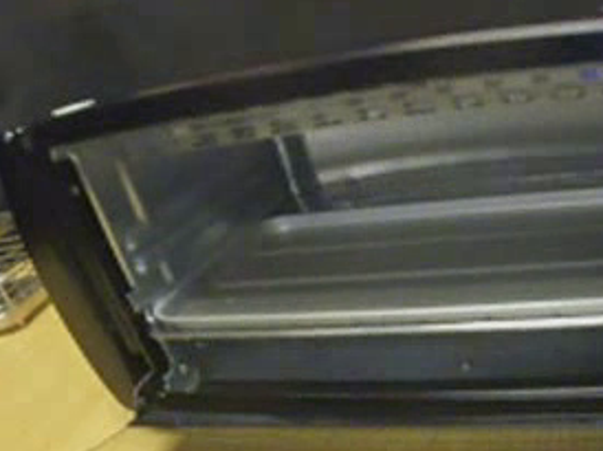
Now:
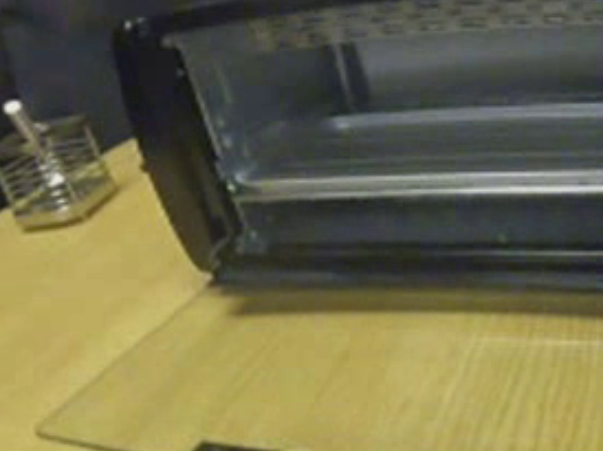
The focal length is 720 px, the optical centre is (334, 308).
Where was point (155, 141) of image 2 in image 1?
[54, 269]
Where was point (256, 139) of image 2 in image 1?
[183, 252]
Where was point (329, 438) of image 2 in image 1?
out of view
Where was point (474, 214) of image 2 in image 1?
[430, 343]
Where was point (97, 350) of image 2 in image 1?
out of view
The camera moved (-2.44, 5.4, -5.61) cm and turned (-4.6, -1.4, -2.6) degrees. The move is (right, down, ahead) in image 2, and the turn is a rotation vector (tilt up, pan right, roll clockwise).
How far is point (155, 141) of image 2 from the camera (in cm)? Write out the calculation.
Match in image 1: (54, 269)
Lens distortion: too large to triangulate
Depth by eye ≈ 39.2 cm
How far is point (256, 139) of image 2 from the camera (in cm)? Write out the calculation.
Match in image 1: (183, 252)
Lens distortion: too large to triangulate
Depth by eye ≈ 44.5 cm
